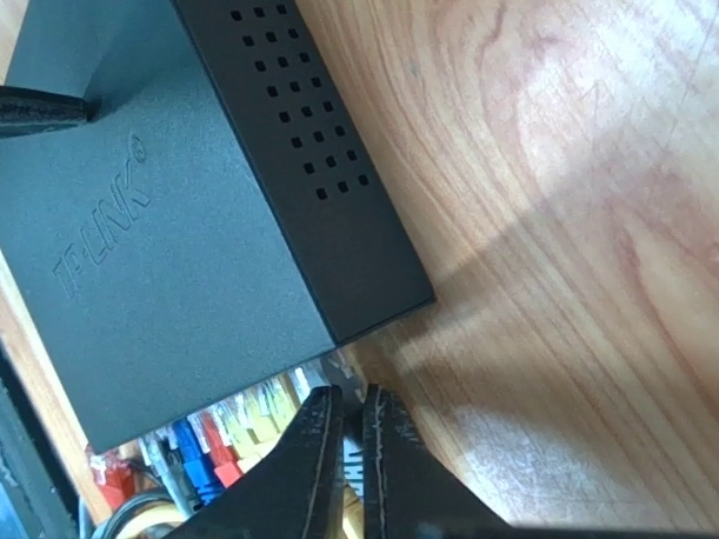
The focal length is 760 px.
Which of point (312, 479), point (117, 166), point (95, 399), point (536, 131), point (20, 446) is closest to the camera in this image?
point (312, 479)

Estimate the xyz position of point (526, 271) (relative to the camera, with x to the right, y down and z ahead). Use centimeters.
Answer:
(2.7, 0.0, 12.3)

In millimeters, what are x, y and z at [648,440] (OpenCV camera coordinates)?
(45, 26, 115)

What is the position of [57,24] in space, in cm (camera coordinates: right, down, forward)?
(-6.6, -5.3, 16.7)

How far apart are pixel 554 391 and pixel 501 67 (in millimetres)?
53

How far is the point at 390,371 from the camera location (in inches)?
6.23

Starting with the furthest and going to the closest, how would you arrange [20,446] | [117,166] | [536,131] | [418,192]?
[20,446]
[117,166]
[418,192]
[536,131]

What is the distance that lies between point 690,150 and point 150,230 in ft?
0.356

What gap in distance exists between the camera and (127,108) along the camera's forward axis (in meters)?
0.154

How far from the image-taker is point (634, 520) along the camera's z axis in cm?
12.2

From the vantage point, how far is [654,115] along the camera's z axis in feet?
0.327

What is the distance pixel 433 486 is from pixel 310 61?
8.4cm

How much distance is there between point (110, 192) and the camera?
0.172m

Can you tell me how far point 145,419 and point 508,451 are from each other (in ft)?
0.340

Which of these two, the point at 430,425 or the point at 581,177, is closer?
the point at 581,177

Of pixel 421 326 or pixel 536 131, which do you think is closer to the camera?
pixel 536 131

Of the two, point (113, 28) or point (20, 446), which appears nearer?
point (113, 28)

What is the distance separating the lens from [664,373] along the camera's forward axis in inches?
4.34

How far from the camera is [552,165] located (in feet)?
0.373

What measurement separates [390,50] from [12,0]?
16.9 centimetres

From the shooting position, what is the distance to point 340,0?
0.136 meters

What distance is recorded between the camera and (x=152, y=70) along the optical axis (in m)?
0.143

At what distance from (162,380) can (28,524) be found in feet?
1.239
